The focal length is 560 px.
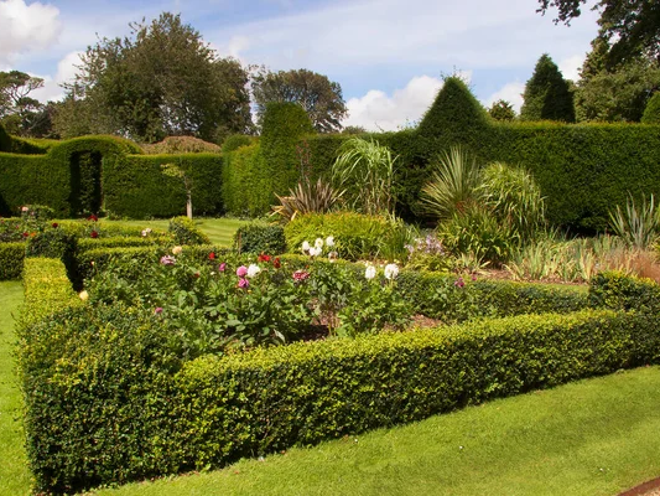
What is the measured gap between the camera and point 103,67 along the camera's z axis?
32.2 m

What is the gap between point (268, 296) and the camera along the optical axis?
15.0ft

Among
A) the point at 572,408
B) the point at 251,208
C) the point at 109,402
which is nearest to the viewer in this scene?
the point at 109,402

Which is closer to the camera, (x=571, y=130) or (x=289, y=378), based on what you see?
(x=289, y=378)

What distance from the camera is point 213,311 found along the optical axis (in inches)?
182

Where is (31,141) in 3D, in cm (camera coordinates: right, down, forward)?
(-1184, -420, 2211)

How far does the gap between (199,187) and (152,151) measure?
5.75m

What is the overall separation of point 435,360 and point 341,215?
6.10m

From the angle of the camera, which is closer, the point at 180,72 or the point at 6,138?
the point at 6,138

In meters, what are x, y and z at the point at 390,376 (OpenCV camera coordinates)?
(0.42, 0.88, 3.81)

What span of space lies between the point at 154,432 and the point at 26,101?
61.1 meters

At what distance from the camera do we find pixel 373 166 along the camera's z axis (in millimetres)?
10870

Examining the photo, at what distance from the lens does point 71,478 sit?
307cm

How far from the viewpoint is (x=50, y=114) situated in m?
52.6

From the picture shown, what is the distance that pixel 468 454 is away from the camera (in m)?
3.46

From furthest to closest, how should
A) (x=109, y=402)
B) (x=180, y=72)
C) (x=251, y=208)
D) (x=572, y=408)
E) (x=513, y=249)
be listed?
(x=180, y=72) > (x=251, y=208) > (x=513, y=249) > (x=572, y=408) > (x=109, y=402)

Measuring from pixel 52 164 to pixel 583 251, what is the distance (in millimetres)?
16041

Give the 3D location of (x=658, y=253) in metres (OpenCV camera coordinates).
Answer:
(5.02, 0.09, 8.48)

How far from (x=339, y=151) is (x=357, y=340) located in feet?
33.4

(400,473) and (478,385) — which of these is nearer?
(400,473)

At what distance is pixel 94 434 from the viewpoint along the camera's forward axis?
3.06 meters

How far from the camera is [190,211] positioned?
19.0m

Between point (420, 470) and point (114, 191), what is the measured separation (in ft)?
58.3
